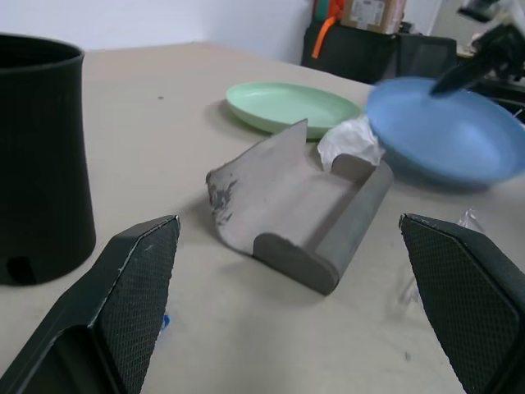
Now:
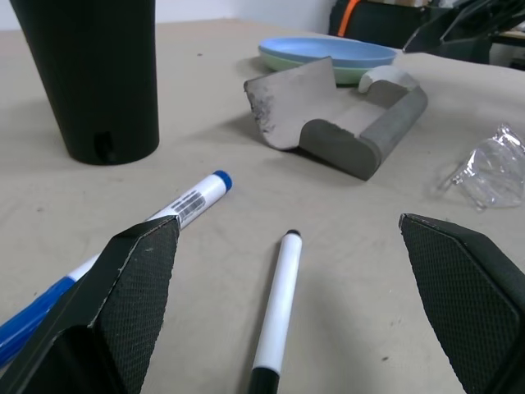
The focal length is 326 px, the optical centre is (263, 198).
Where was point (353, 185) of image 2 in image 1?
[311, 303]
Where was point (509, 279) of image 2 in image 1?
on the gripper
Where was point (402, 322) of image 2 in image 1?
out of view
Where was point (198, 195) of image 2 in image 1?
hidden
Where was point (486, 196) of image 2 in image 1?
hidden
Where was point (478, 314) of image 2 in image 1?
on the gripper
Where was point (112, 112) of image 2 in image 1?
[33, 236]
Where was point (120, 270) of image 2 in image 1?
on the gripper
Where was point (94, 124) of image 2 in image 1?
[11, 250]
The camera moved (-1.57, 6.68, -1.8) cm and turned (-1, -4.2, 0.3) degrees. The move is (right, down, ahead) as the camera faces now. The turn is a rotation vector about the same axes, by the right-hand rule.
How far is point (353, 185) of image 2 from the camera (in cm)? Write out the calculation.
Match in image 1: (311, 303)
Lens distortion: small
Without the rotation = (311, 303) rotated by (1, 4.2, -0.3) degrees = (336, 298)
Disparity in y = 298 - 185 = 113 px
Pixels from centre = 298 - 198 = 100 px
Depth = (focal length × move down - pixels from centre × move ahead) / disparity = (326 × 6.68 - 100 × (-1.8)) / 113 = (2177.68 - (-180)) / 113 = 2357.68 / 113 = 20.9 cm
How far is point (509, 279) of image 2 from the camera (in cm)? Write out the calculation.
Match in image 1: it moves with the camera, so can't triangulate
Depth by eye ≈ 6.2 cm
